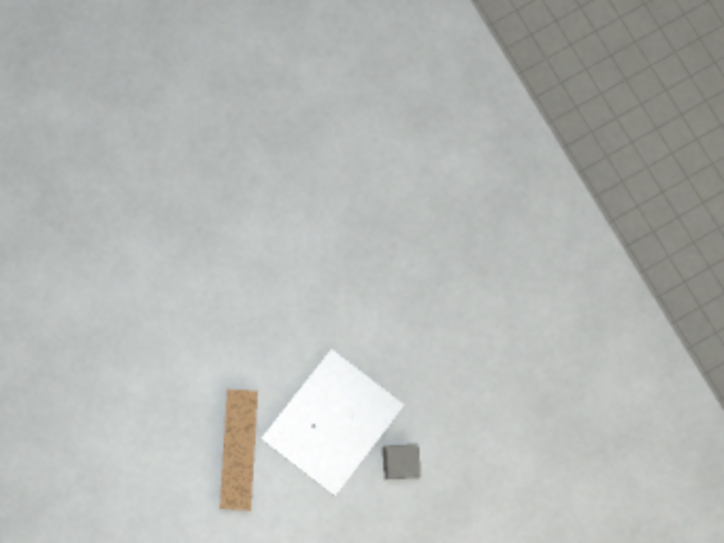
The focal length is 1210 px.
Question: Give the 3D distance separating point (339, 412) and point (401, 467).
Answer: 7.4 cm

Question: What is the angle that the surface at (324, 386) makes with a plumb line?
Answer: 90 degrees

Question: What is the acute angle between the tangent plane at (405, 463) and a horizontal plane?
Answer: 0 degrees

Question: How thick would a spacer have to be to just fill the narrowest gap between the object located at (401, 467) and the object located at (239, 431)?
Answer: 11.4 cm

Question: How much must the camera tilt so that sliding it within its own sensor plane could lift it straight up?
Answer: 78 degrees

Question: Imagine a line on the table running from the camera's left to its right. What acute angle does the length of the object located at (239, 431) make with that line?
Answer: 87 degrees

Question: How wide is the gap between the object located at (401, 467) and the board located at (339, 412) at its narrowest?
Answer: 0.7 cm

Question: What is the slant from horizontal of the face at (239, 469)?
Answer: 0 degrees

